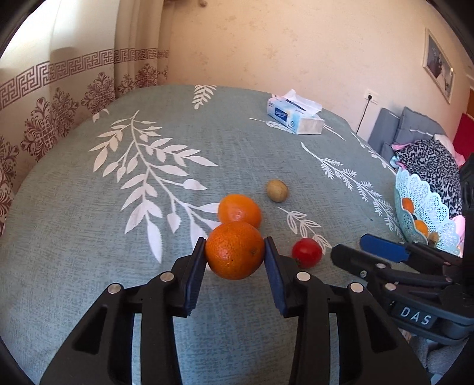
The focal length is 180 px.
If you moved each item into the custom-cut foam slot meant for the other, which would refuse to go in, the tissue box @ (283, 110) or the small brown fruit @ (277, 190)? the tissue box
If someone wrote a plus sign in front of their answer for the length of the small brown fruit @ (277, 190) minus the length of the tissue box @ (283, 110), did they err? yes
